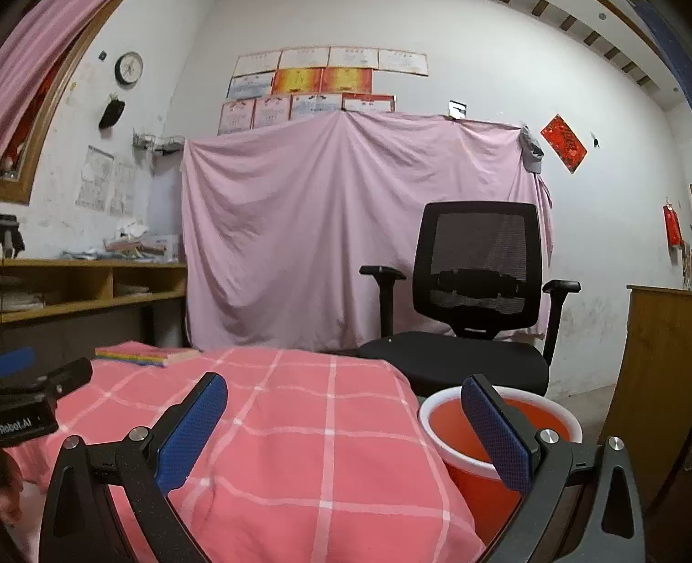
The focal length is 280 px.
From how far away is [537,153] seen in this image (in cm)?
113.4

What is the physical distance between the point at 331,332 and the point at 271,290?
0.33 meters

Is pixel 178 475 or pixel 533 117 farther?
pixel 533 117

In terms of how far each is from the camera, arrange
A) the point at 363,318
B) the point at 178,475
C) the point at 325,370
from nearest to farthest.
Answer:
1. the point at 178,475
2. the point at 325,370
3. the point at 363,318

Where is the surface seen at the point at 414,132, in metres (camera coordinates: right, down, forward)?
(0.339, -0.735, 1.214)

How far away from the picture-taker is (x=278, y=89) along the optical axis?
4.044ft

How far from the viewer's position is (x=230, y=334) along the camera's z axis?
1225 mm

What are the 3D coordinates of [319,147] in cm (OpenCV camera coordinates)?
(-12.3, -63.1, 121.6)

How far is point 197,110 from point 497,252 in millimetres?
1682

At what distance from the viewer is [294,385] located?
378 millimetres

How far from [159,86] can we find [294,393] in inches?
71.91

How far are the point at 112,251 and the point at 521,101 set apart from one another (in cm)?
233.7

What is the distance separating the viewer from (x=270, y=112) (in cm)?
123.5

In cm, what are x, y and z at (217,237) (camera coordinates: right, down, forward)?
(-60.6, -21.3, 122.1)

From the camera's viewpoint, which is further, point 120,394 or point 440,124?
point 440,124

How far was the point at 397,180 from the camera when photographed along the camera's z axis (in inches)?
48.16

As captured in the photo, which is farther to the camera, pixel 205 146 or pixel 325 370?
pixel 205 146

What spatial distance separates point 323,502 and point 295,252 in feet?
3.69

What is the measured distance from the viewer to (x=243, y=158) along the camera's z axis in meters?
1.21

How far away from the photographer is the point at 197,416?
81mm

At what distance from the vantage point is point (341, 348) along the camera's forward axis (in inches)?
47.75

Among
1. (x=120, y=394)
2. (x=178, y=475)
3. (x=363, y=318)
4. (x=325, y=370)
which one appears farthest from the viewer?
(x=363, y=318)

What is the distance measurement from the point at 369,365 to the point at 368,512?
31.3 cm
